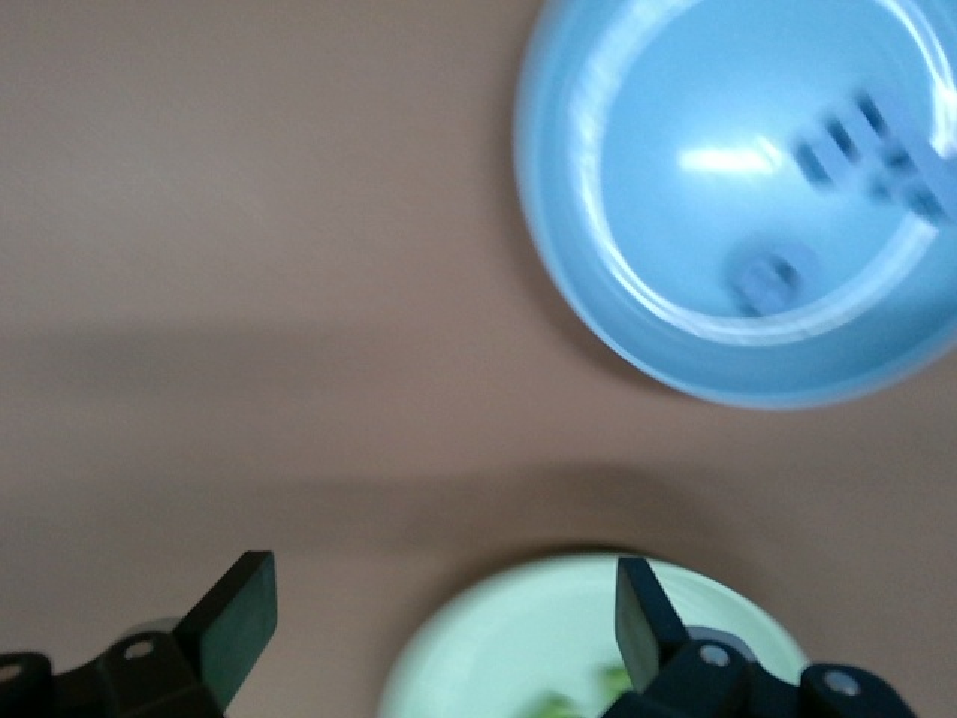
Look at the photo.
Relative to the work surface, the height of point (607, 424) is 0.0 centimetres.
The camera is 25.2 centimetres above the work surface.
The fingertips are 10.3 centimetres off the work surface.
